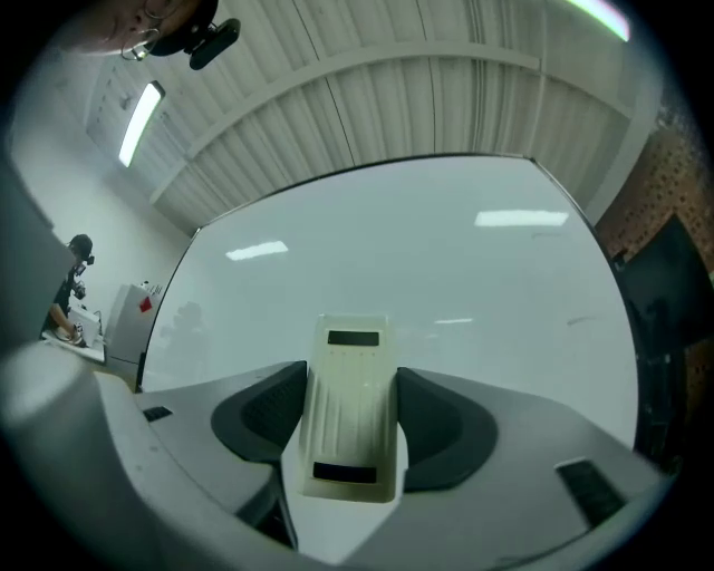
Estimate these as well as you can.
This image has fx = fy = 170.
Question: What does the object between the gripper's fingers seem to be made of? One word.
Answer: Plastic

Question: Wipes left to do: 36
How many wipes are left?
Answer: There are 36 wipes left to do.

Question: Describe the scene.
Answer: A gripper with dark finger pads holds a pale rectangular object with two black strips in front of a large, glossy whiteboard. Above is a white ribbed ceiling with bright strip lights. A person in a dark cap is at the left, and part of another person's head shows at the top left.

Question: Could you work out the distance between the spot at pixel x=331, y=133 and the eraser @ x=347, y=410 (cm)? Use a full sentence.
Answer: The actual distance between the spot at pixel x=331, y=133 and the eraser @ x=347, y=410 is close to 162.6 cm.

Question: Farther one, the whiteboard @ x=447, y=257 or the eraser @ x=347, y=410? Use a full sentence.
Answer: Of the two, the whiteboard @ x=447, y=257 and the eraser @ x=347, y=410, the farther is the whiteboard.

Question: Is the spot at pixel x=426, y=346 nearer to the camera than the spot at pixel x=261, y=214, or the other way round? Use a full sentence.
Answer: Out of the spot at pixel x=261, y=214 and the spot at pixel x=426, y=346, closest to the camera is the spot at pixel x=426, y=346.

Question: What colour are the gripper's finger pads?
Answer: Black or dark grey

